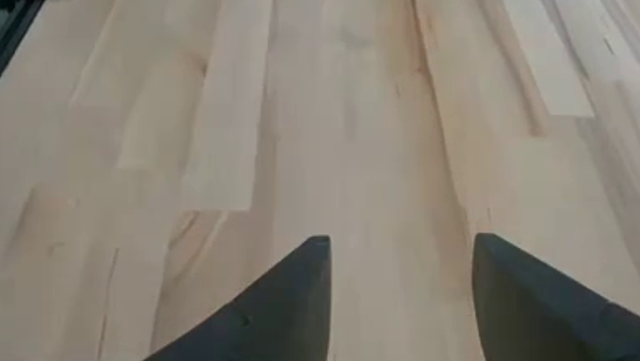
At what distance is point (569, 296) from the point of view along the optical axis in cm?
7.6

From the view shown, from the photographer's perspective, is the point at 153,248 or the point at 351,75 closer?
the point at 153,248

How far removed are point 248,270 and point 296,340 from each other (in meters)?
0.261

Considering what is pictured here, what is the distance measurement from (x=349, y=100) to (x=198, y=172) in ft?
0.429

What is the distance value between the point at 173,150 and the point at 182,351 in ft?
1.084

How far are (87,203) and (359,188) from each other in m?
0.174

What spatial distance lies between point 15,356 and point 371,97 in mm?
286

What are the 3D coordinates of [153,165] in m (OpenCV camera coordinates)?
(-0.111, -0.010, 0.370)

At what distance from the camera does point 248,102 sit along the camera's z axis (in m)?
0.414

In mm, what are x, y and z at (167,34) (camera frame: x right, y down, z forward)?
(-128, -123, 460)

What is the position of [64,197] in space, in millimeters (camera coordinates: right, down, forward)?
(-160, 10, 350)

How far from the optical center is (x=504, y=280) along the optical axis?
0.087m

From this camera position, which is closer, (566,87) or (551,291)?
(551,291)

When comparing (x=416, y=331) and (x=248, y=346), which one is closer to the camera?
(x=248, y=346)

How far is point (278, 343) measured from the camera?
0.208ft

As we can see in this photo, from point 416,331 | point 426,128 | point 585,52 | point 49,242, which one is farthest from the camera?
point 585,52

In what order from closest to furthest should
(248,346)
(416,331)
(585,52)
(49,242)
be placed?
1. (248,346)
2. (416,331)
3. (49,242)
4. (585,52)

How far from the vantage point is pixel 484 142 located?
15.79 inches

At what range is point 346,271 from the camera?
0.326m

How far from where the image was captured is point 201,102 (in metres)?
0.411

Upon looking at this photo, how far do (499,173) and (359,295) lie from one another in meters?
0.145

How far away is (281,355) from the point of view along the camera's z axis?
0.200 feet

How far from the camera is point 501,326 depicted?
89 mm
